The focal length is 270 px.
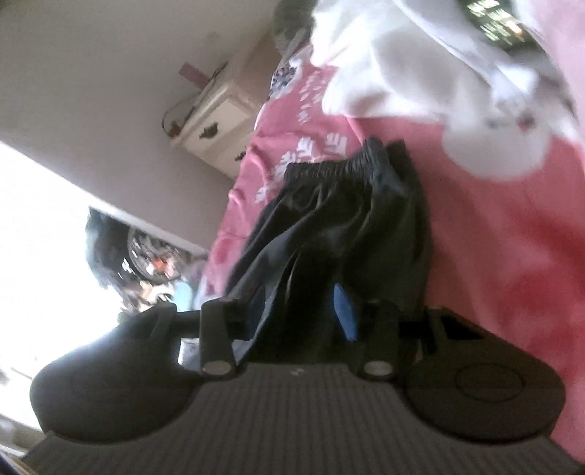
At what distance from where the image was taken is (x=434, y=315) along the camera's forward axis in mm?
78

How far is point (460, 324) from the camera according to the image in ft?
0.23

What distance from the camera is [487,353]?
55mm

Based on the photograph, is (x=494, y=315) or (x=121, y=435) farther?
(x=494, y=315)

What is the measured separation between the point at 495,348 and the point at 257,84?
0.88m

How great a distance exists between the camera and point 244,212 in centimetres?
44.3

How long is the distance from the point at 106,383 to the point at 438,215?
0.785ft

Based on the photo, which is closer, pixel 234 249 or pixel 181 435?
pixel 181 435

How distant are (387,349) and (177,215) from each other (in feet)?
4.43

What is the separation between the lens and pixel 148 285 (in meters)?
1.57

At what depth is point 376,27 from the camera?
245mm

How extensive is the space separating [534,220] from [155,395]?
236mm

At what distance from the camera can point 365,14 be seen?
0.26 metres

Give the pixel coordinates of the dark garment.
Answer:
[339,219]

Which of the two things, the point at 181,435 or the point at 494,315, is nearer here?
the point at 181,435

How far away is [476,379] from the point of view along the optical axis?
0.05m

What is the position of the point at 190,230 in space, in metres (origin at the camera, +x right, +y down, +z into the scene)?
(-0.545, -0.032, 1.298)

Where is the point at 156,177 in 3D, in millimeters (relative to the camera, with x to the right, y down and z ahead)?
(-692, -288, 1179)
